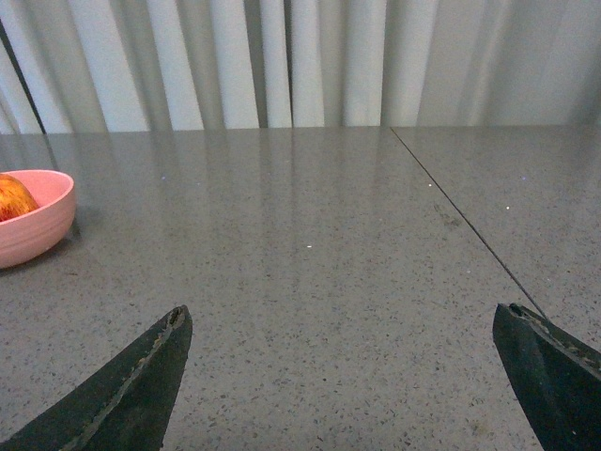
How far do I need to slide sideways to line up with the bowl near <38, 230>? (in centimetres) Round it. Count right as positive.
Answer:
-22
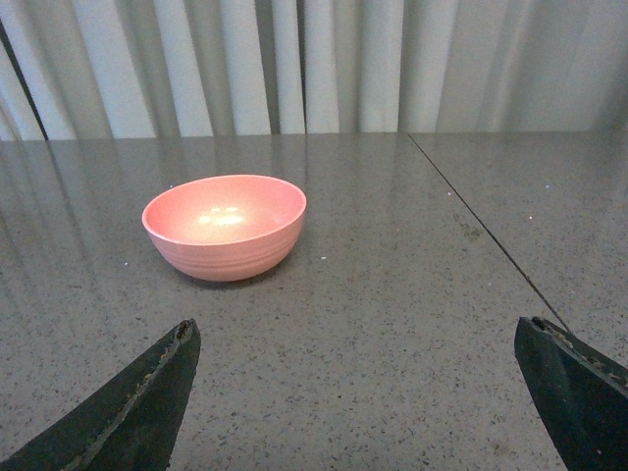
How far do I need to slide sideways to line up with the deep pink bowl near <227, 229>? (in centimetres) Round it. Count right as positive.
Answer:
-10
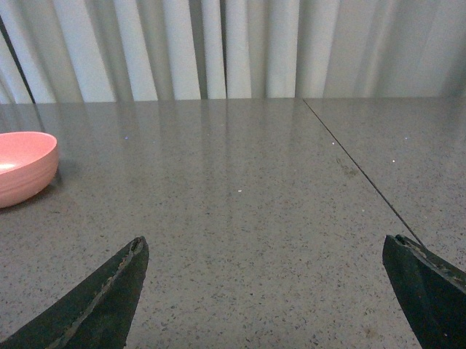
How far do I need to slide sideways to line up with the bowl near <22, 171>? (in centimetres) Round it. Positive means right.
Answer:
-22
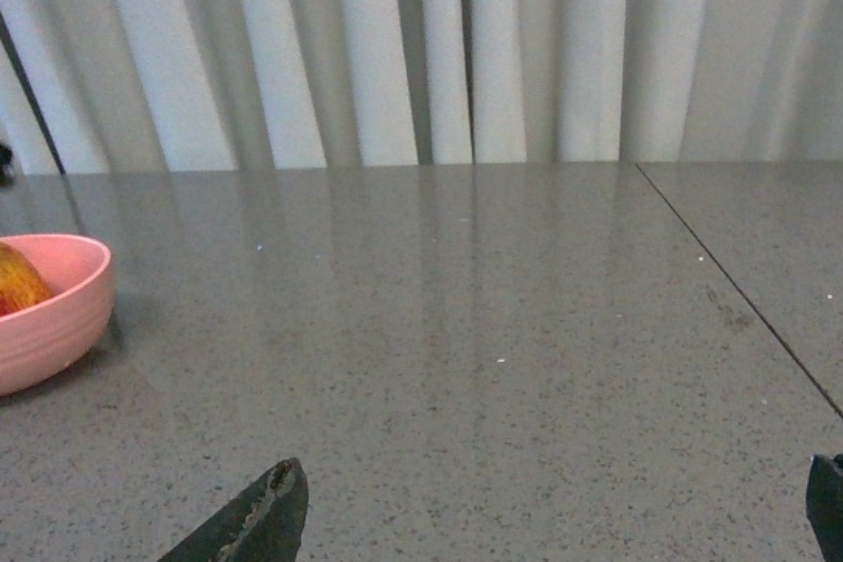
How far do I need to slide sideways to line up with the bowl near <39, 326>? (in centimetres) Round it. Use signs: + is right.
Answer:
-23
